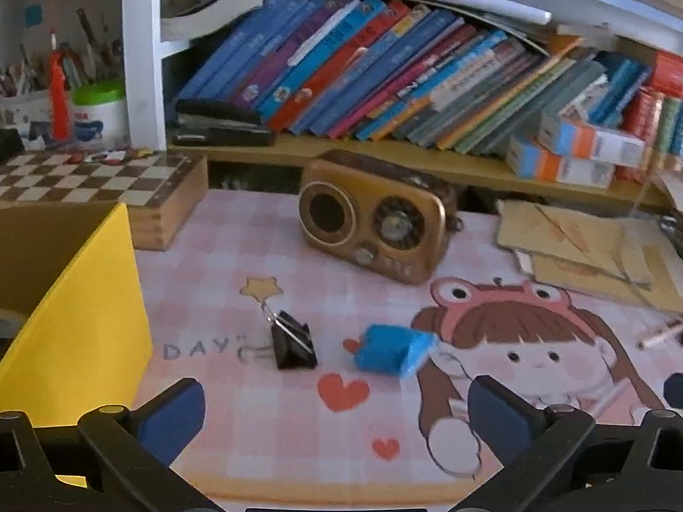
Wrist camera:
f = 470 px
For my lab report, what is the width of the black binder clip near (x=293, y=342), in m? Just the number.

0.028

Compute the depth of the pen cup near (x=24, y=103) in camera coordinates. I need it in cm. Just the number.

60.0

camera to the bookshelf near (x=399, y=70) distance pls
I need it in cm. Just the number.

54.0

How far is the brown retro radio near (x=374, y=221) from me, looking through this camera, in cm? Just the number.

38.8

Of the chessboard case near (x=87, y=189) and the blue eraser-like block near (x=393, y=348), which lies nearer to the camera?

blue eraser-like block

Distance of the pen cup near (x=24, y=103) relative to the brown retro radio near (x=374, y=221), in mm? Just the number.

628

